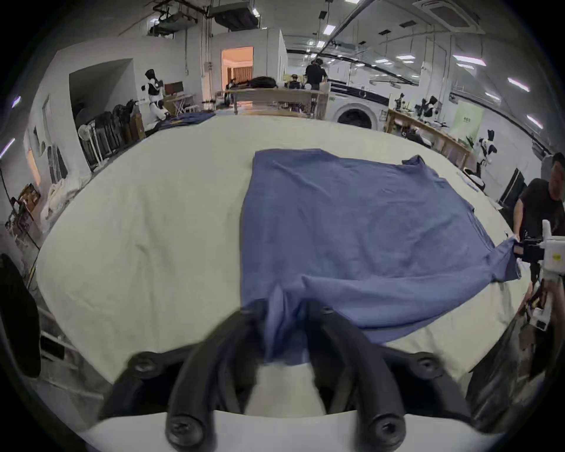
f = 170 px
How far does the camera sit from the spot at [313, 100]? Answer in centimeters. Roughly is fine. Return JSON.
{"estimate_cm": 128}
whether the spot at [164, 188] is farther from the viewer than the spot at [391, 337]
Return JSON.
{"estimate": true}
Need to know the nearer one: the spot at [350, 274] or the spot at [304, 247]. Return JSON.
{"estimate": "spot at [350, 274]"}
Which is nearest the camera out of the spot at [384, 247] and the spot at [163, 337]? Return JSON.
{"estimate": "spot at [163, 337]"}
